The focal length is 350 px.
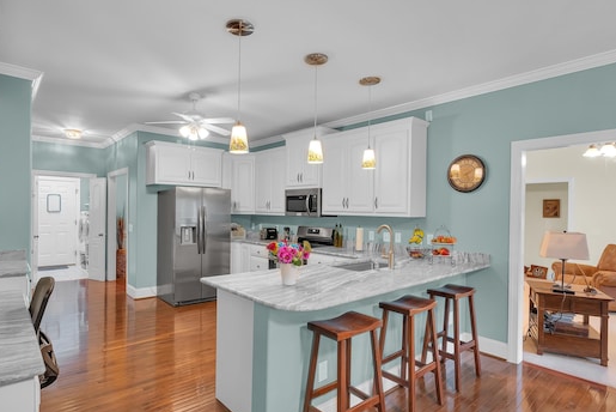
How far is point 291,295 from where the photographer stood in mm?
2134

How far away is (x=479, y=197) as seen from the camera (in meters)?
3.75

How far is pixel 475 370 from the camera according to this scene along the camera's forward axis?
322cm

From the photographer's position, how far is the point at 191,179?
5480 mm

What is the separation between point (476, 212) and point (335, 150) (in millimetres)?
1852

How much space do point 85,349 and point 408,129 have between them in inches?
161

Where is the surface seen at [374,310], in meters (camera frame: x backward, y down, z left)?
(-2.78, 0.82, -0.52)

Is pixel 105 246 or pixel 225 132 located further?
pixel 105 246

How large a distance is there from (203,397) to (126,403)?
22.0 inches

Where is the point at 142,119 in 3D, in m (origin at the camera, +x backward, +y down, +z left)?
(-4.93, -1.23, 2.35)

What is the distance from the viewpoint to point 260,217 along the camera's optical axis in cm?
660

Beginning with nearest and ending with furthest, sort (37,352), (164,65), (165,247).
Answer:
(37,352)
(164,65)
(165,247)

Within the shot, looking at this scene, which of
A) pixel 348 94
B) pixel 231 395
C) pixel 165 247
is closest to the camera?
pixel 231 395

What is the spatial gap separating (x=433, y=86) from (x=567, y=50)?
1101mm

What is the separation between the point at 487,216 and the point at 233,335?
9.11ft

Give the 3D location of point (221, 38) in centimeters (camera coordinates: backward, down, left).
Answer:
(-268, -126, 66)

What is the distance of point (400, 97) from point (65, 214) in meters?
8.40

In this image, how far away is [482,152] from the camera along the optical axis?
375 centimetres

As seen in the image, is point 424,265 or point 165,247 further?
point 165,247

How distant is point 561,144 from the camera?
3.24 m

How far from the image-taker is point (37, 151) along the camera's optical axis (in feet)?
19.8

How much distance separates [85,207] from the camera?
8388 mm

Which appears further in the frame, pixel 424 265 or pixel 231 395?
pixel 424 265
